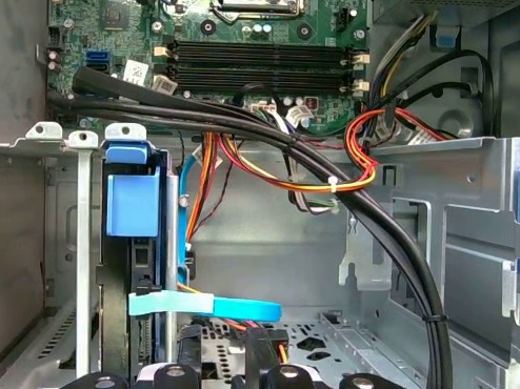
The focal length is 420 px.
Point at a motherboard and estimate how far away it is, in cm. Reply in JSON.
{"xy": [217, 11], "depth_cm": 31.7}
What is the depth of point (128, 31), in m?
0.315
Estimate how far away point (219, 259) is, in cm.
33.7
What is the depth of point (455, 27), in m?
0.337
